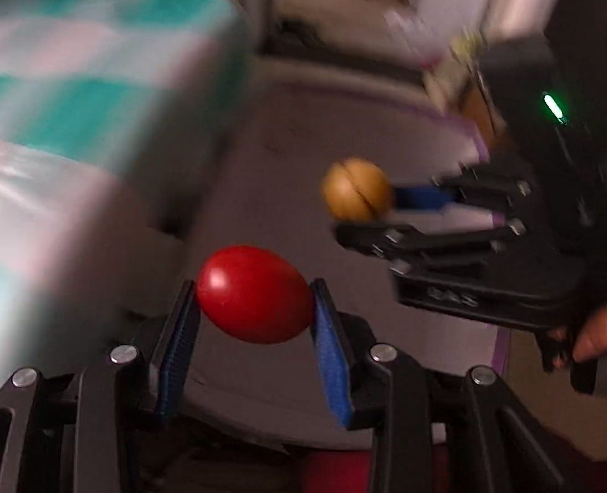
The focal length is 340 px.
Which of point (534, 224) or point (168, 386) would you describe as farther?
point (534, 224)

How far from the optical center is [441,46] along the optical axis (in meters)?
1.396

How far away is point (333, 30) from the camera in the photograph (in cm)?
135.6

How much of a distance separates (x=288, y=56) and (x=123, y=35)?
1227mm

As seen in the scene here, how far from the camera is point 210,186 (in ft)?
0.888

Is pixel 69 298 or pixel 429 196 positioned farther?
pixel 429 196

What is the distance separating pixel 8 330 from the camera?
0.086 meters

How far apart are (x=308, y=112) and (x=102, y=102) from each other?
260 millimetres

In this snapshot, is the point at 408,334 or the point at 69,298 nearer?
the point at 69,298

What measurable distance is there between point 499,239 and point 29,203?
197mm

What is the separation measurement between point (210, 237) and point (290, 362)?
141 mm

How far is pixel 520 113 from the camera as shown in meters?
0.086

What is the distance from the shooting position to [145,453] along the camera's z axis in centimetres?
18.7

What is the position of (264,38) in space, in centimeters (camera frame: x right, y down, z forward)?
(-14.7, -89.2, 127.0)

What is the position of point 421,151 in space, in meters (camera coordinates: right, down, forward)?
(0.141, -0.106, 0.375)

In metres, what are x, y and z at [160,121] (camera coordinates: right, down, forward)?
(-0.066, -0.058, 0.141)

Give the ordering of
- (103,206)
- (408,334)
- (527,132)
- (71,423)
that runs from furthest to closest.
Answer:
(408,334) > (103,206) > (527,132) > (71,423)

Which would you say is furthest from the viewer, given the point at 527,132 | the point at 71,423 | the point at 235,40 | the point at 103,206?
the point at 235,40

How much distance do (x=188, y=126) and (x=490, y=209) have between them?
0.572 feet

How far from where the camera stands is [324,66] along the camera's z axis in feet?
3.975

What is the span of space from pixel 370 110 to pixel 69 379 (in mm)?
358

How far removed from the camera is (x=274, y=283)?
4.14 inches

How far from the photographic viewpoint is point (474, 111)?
3.543ft
